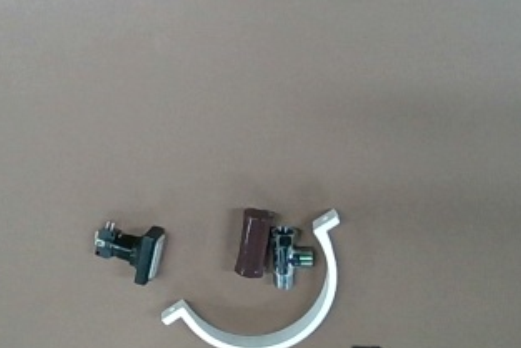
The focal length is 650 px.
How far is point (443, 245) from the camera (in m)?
0.620
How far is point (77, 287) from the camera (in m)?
0.651
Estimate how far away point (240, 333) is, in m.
0.651
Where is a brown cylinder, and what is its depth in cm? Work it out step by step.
Location: (252, 257)
Edge pixels: (249, 277), (260, 210)
Size in pixels = sqrt((260 - 249)^2 + (277 - 210)^2) = 68 px
True size: about 6.5 cm
Distance from the camera = focal length * true size / size in pixels = 650 * 6.5 / 68 = 62.1 cm
